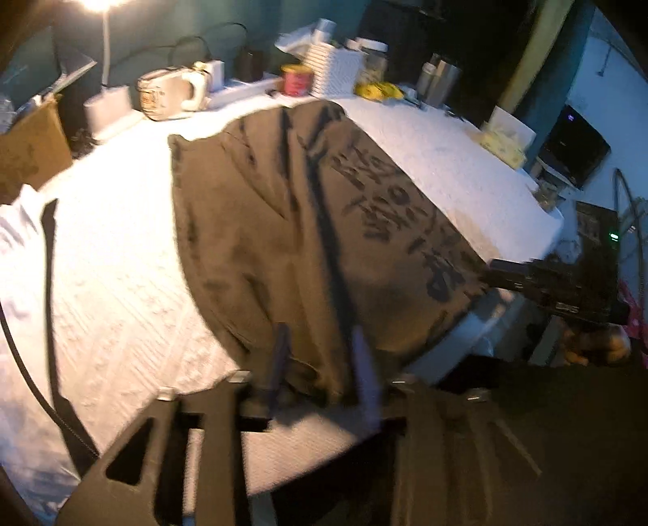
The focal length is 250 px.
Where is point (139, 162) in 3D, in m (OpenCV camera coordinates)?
(-0.234, -0.136, 0.235)

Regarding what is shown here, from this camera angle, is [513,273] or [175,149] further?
[175,149]

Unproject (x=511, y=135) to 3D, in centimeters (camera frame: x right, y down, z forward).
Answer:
(45.8, -31.9, 40.5)

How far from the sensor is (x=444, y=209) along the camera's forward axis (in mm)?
286

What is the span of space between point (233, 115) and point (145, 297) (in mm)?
321

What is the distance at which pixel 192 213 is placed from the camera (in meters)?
0.196

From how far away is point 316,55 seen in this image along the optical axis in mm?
348

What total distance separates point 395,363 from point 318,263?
10.0 cm

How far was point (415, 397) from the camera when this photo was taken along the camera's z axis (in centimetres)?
6.6

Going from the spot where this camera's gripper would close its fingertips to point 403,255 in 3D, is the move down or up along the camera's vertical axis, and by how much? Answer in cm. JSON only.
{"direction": "up", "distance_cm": 4.5}

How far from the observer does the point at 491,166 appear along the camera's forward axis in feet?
1.334

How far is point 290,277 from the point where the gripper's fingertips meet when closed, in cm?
6.2

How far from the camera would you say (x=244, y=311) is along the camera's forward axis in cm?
16.2

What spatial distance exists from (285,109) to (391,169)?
166 mm

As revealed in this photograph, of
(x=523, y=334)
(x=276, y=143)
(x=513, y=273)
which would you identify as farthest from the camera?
(x=523, y=334)

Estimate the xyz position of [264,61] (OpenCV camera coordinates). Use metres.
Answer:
(-0.109, -0.396, 0.346)

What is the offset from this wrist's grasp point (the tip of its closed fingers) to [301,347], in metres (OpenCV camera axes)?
(-0.012, 0.016, 0.021)

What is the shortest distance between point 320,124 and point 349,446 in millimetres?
346

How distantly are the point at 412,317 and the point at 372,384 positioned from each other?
108 millimetres

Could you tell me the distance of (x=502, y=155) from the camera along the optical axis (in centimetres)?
43.2

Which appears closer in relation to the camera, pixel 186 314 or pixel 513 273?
pixel 186 314

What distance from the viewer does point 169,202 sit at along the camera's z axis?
21.0 cm

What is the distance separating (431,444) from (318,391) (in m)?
0.102

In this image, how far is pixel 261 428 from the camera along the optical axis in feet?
0.214

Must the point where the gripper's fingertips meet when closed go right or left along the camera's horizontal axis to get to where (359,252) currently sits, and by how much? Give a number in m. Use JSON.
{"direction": "right", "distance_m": 0.029}

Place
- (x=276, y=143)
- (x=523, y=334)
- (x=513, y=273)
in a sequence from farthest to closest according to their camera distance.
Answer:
(x=523, y=334)
(x=276, y=143)
(x=513, y=273)

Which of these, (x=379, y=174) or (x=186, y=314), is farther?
(x=379, y=174)
